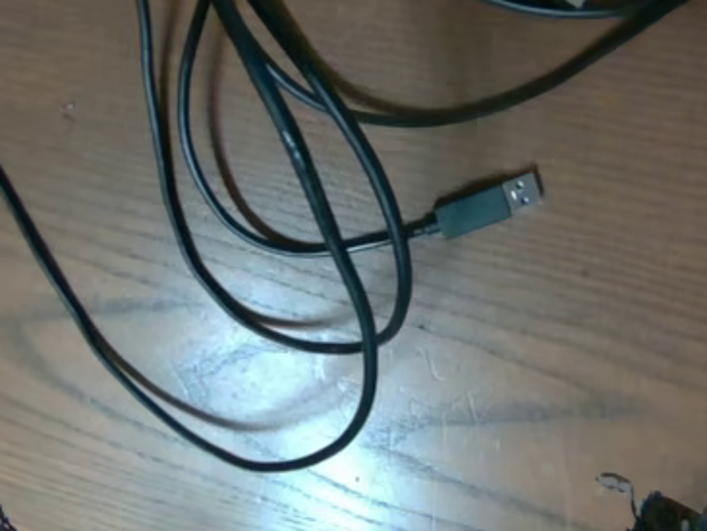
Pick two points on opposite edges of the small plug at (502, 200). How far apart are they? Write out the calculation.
Physical size ≈ 4.1 cm
Endpoints: (436, 224), (539, 187)
Size in the image = √((539 − 436)² + (224 − 187)²) = 109 px
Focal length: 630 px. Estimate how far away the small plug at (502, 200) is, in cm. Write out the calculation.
Depth = focal length × physical size ÷ size in the image = 630 × 4.1 ÷ 109 = 23.7 cm
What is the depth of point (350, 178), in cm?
25.5
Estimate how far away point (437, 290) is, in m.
0.263
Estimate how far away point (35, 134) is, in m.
0.277
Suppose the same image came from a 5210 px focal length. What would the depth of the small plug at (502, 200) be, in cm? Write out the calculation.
Depth = focal length × physical size ÷ size in the image = 5210 × 4.1 ÷ 109 = 196.0 cm
